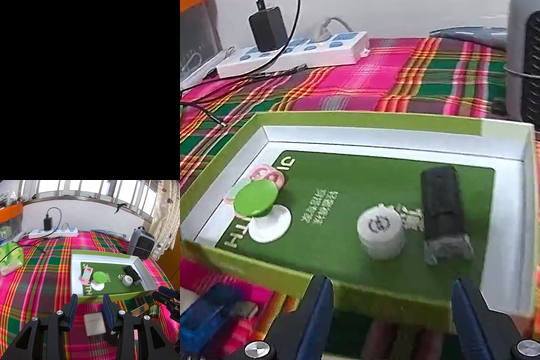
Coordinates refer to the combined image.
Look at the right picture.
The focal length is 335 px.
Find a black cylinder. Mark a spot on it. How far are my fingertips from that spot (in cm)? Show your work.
Where the fingertips would meet: pixel (392, 293), depth ≈ 12.9 cm
Black cylinder: pixel (443, 210), depth ≈ 19.1 cm
Forward = object depth − fingertip depth = 19.1 − 12.9 = 6.2 cm
Right of the fingertips ≈ 2.9 cm
Down from the fingertips ≈ -3.1 cm
Straight-line distance = √(forward² + right² + down²) = √(6.2² + 2.9² + (-3.1)²) = 7.5 cm
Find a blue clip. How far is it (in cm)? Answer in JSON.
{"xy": [205, 316], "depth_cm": 15.5}
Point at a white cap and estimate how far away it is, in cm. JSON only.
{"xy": [382, 231], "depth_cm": 19.1}
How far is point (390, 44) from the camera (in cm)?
46.5
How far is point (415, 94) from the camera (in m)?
0.341
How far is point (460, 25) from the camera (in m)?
0.547
